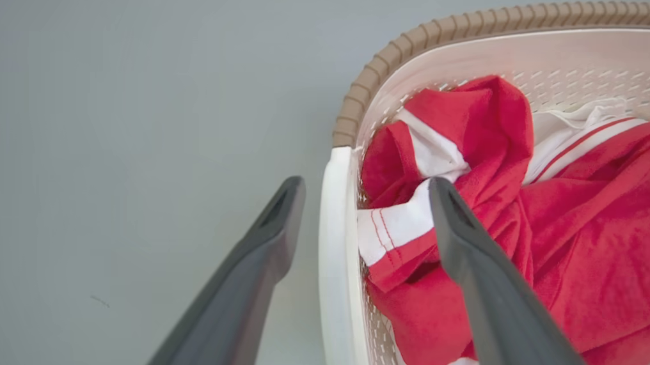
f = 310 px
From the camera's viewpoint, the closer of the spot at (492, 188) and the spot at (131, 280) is the spot at (492, 188).
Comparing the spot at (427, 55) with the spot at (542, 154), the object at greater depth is the spot at (542, 154).
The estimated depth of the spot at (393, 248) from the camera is 14.0 cm.
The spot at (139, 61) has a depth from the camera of 27.9 cm.
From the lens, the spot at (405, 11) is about 27.6 cm away.
